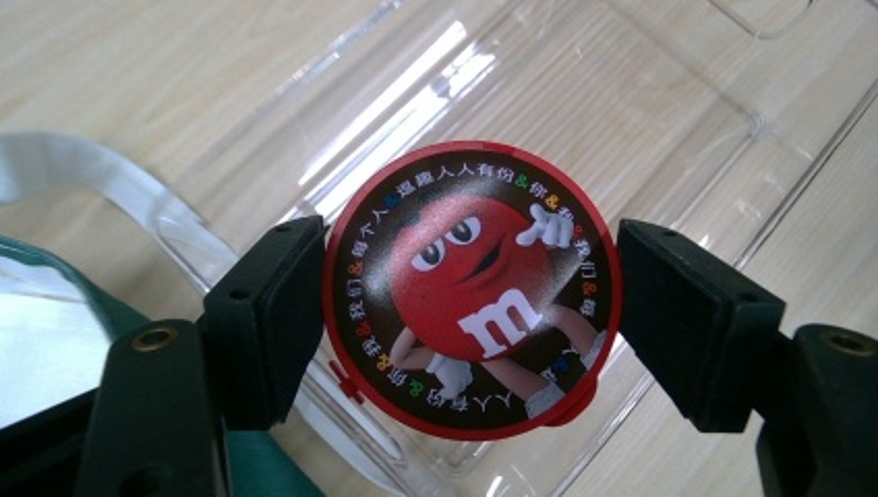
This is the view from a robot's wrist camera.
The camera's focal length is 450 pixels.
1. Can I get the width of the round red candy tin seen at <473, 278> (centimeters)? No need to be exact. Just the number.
6
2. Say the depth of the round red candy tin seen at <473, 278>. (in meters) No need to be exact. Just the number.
0.09
